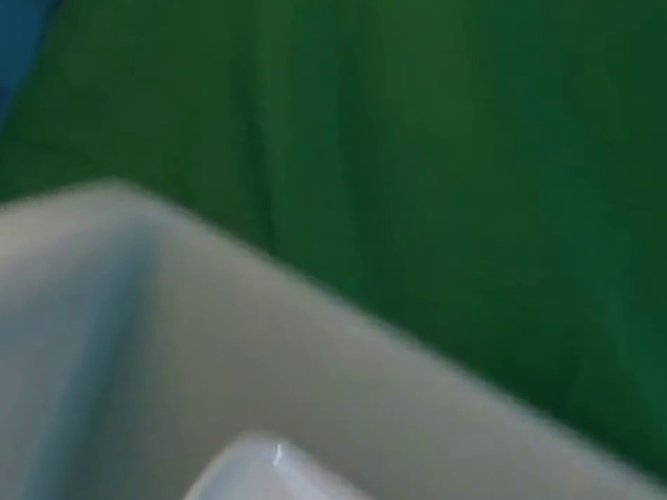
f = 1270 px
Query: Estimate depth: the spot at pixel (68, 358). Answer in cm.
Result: 59 centimetres
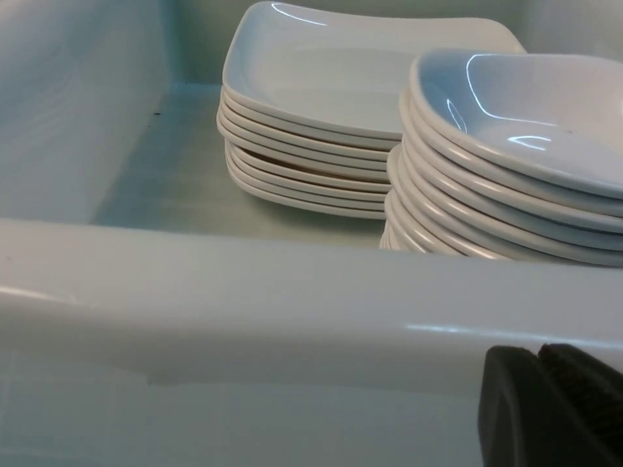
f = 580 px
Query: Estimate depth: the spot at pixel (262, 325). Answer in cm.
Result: 12 centimetres
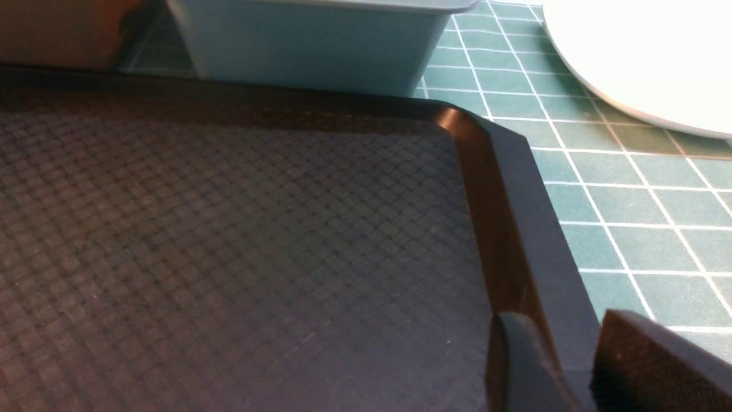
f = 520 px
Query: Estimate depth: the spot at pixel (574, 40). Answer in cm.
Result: 50 centimetres
